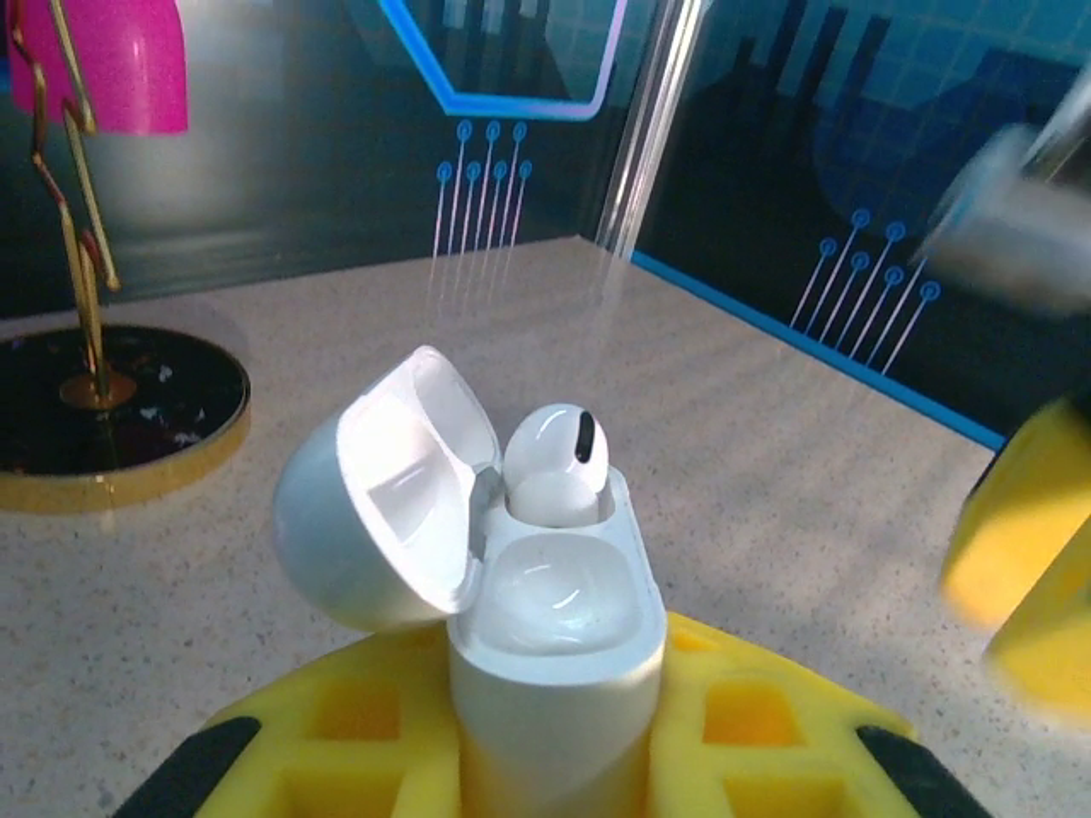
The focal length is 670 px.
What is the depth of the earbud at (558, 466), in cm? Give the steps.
Physical size ≈ 1.4 cm
Opposite edges: (503, 466), (607, 466)
Size in the image = 607 - 503 = 104 px
Distance from the camera = focal length · physical size / size in the image = 670 · 1.4 / 104 = 9.0 cm
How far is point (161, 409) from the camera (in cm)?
36.3
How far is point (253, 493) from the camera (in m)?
0.353
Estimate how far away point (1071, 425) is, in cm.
17.0
